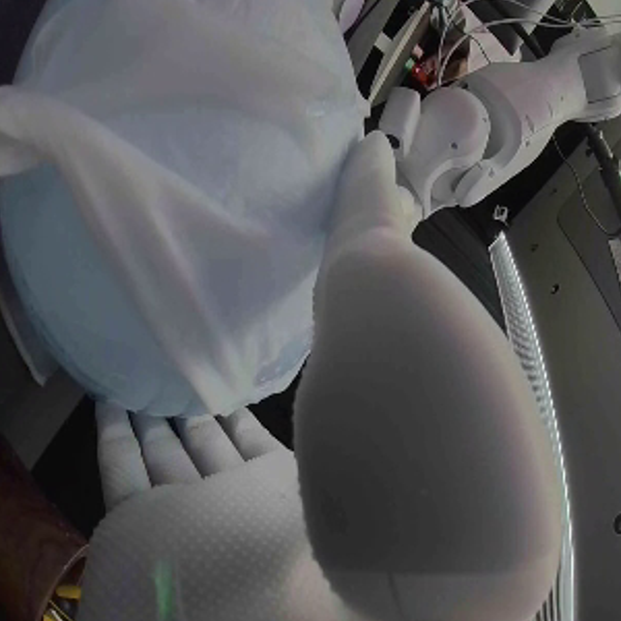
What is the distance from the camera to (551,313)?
59.75 inches

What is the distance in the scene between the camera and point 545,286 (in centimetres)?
166.1

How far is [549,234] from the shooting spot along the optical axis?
5.970ft

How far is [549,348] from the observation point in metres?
1.42

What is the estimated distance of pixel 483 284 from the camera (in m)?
1.97

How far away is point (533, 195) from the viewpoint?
221.0 centimetres

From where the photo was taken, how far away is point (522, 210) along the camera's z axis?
2305 mm

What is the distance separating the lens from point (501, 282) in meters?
2.14

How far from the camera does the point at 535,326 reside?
1610 millimetres

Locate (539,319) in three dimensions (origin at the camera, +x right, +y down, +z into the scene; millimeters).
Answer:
(1628, 42, 1598)
